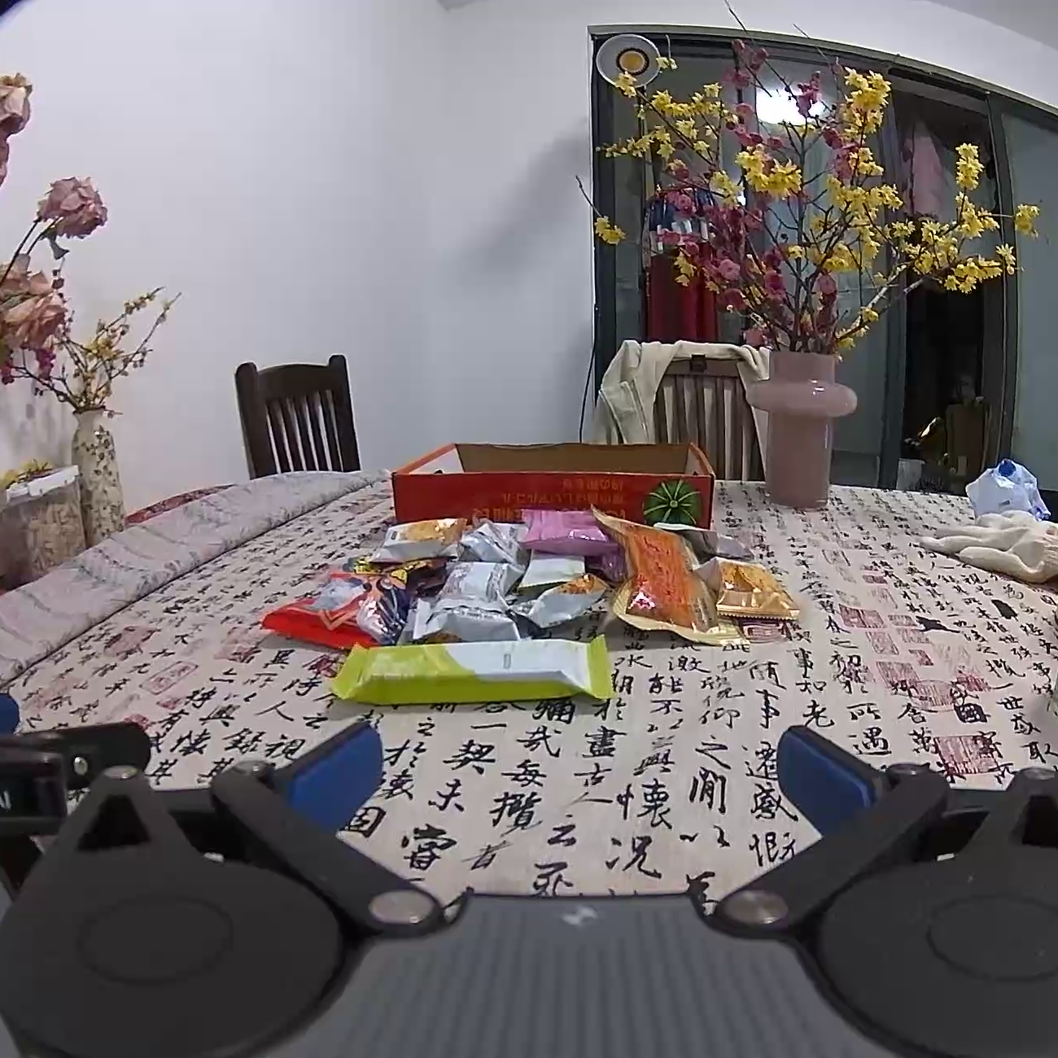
Going straight to the green packet at [423, 674] from the pink vase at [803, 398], does the wrist move toward the image's left or right side?
A) left
B) right
-> A) left
In pixel coordinates with the origin at the top-left and y increasing downward, which has the larger y value: the green packet at [423, 674] or the pink vase?
A) the pink vase
B) the green packet
-> B) the green packet
Turn the image a quarter turn anticlockwise: which of the pink vase or the green packet at [423, 674] is then nearer the right-hand edge?
A) the pink vase
B) the green packet
-> B) the green packet
If a grayscale depth render shows close things white and distant things black, which would be whiter, the green packet at [423, 674] or the pink vase?
A) the pink vase
B) the green packet
-> B) the green packet
To list the green packet at [423, 674] after the pink vase when naming things across the image from one edge to the other, which edge, right or left, do you begin at?
A) right
B) left
-> A) right
After exchanging the positions of the green packet at [423, 674] and the pink vase, would the camera see the pink vase as the nearer of the two?
A) yes
B) no
-> A) yes
